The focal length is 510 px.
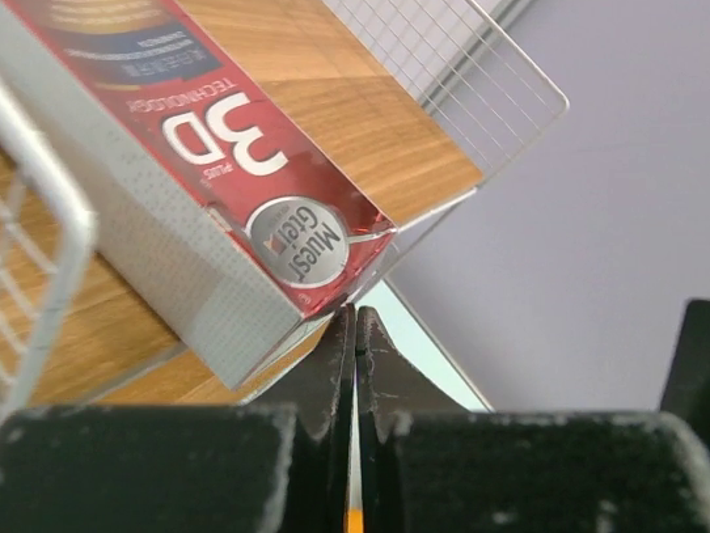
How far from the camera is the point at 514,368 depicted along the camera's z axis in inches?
35.54

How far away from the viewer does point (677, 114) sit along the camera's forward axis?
26.38 inches

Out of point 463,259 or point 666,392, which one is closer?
point 666,392

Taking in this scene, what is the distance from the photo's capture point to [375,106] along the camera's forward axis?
30.9cm

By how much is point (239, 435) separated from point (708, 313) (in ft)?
0.932

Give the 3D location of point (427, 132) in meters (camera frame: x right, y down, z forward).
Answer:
(0.047, -0.087, 0.331)

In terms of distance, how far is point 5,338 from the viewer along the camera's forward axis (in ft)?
0.394

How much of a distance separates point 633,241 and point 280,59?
0.654 meters

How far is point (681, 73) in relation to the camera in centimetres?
65.4

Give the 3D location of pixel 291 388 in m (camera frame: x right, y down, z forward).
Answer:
(-0.011, 0.021, 0.087)

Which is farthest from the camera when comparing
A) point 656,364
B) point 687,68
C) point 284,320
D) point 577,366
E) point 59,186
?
point 577,366

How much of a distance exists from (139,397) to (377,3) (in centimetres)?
42.5

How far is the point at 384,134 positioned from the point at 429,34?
1.324 feet

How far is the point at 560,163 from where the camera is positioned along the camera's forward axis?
76.6 centimetres

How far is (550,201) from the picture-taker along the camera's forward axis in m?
0.789

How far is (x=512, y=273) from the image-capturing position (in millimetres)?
855

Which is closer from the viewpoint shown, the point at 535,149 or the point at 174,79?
the point at 174,79

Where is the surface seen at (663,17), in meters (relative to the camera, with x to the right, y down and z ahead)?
(0.401, -0.324, 0.648)

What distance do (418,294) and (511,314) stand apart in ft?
0.576

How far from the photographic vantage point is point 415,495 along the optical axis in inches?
1.25

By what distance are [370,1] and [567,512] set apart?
53.9cm

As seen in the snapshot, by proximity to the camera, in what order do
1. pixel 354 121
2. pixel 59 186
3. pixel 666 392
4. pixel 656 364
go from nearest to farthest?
pixel 59 186
pixel 666 392
pixel 354 121
pixel 656 364

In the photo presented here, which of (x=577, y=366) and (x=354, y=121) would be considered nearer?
(x=354, y=121)
